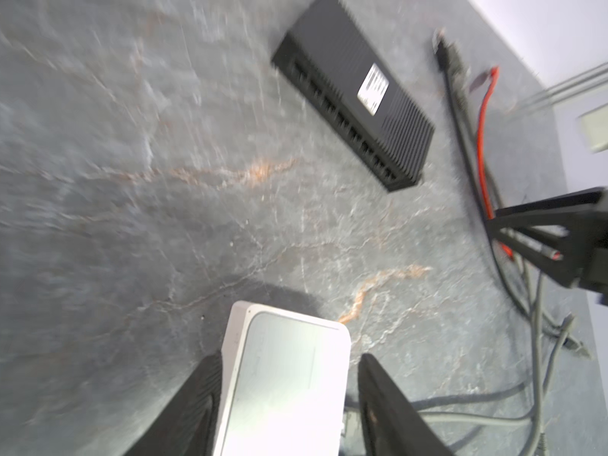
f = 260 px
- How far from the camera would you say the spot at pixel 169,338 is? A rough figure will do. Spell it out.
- twelve centimetres
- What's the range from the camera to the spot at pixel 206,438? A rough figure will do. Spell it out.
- eight centimetres
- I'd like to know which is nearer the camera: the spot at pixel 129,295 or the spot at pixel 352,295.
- the spot at pixel 129,295
